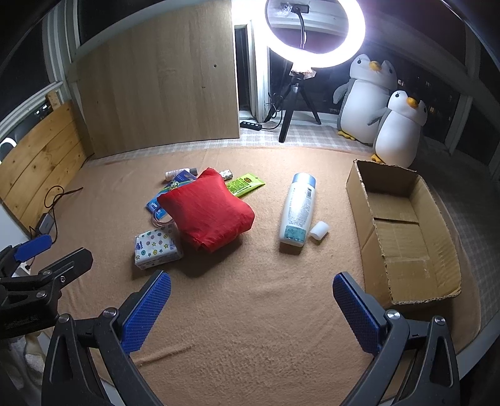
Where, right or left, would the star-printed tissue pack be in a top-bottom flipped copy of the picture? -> Left.
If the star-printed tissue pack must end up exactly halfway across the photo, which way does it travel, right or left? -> Right.
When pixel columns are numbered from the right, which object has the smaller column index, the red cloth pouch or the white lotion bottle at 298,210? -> The white lotion bottle.
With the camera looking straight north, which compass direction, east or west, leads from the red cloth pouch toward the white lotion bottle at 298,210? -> East.
